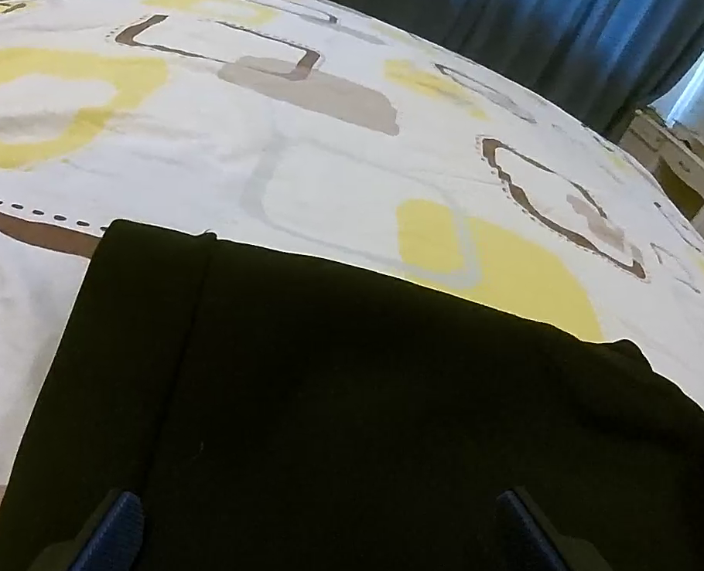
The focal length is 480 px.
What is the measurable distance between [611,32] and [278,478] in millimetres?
3525

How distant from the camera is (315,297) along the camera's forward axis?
0.174 m

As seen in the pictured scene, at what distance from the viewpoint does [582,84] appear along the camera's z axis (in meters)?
2.823

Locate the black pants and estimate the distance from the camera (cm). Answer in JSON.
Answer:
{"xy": [362, 434], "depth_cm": 15.7}

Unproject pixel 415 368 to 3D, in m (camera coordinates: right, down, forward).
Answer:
(0.025, 0.032, 0.182)

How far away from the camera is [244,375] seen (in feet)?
0.487

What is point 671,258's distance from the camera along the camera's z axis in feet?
2.330

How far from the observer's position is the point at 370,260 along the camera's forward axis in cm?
27.5

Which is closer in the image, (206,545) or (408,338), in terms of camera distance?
(206,545)

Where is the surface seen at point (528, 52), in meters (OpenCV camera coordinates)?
(1.164, -1.569, 2.730)

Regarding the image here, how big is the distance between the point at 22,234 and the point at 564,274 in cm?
39.4

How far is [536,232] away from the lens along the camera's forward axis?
1.420ft

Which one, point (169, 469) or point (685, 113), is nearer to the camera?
point (169, 469)

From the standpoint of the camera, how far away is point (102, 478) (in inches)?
4.25

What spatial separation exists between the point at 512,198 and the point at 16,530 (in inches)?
19.12

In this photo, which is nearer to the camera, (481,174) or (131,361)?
(131,361)

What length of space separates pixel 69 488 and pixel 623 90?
12.107 ft

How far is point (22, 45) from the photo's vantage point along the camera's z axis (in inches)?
13.94
